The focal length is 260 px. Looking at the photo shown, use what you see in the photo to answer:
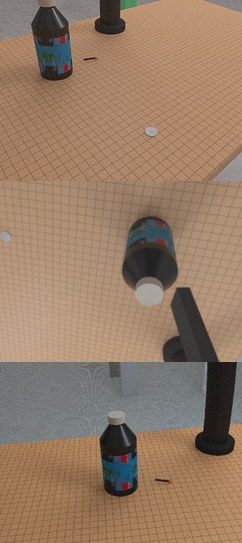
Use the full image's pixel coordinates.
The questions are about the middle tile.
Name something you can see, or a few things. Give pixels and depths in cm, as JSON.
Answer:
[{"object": "coin", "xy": [5, 236], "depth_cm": 44.7}, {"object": "bottle", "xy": [150, 259], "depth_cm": 31.0}]

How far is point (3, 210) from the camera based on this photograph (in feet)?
1.390

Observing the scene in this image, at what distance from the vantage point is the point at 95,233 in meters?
0.433

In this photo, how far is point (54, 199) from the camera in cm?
40.8

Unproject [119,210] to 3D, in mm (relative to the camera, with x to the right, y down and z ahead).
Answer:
(-3, -95, 409)

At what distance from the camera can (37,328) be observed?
56.3cm

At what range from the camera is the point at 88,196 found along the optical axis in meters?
0.401

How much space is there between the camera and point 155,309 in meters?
0.502

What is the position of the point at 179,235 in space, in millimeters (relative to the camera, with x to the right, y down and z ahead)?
(89, -56, 423)

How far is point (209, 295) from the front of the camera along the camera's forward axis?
1.561 ft

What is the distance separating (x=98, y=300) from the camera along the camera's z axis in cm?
50.5
